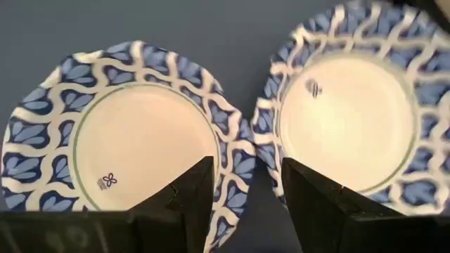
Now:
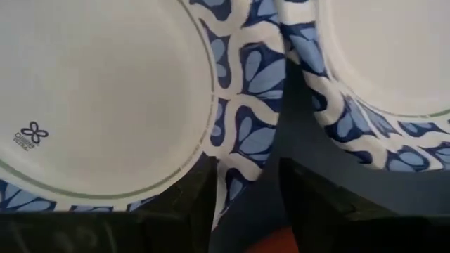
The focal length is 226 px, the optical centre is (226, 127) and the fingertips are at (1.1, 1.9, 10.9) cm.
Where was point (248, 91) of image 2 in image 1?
[234, 172]
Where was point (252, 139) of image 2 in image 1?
[234, 199]
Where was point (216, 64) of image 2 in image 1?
[221, 154]
